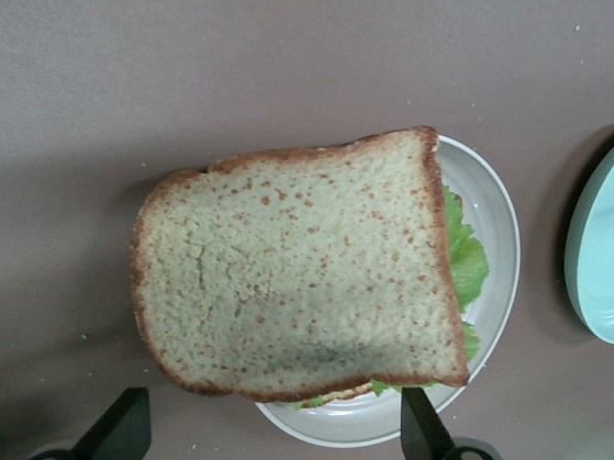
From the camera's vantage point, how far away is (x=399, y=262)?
0.625 feet

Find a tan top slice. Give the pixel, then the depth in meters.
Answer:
(300, 262), 0.189 meters

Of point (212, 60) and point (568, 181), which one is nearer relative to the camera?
point (212, 60)

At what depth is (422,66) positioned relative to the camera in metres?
0.26

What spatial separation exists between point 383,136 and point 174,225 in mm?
103

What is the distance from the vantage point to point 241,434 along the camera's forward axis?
0.27 m

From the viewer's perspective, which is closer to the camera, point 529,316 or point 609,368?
point 529,316

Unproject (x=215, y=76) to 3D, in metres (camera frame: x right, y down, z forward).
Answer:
(-0.045, -0.077, 0.212)

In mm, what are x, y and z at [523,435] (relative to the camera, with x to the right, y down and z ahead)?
(204, 193, 397)

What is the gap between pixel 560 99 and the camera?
0.31 metres

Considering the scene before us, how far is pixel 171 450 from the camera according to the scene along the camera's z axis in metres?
0.25

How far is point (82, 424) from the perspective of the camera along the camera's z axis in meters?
0.23

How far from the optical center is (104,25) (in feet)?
0.62

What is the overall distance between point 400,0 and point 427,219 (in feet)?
0.45

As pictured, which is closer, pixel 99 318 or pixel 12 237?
pixel 12 237

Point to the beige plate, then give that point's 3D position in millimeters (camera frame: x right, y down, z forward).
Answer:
(493, 211), at (123, -12, 282)

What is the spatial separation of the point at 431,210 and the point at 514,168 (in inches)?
6.20

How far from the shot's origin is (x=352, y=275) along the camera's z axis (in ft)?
0.62

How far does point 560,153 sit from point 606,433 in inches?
13.31
